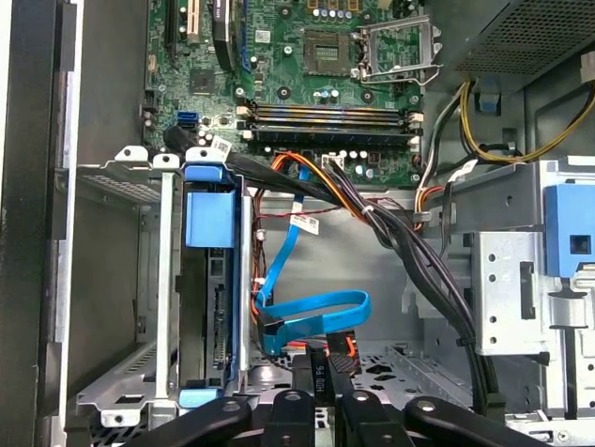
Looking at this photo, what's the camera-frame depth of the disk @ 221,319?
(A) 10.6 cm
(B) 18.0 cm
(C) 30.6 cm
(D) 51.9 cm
B
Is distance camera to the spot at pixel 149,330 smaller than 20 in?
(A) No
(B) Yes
B
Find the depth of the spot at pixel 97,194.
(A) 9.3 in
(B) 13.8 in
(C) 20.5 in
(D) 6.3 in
A
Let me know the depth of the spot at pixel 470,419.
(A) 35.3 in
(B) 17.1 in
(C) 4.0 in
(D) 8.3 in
C
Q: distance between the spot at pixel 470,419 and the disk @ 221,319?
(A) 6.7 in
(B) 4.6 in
B
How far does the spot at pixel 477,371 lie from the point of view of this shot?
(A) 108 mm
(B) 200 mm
B
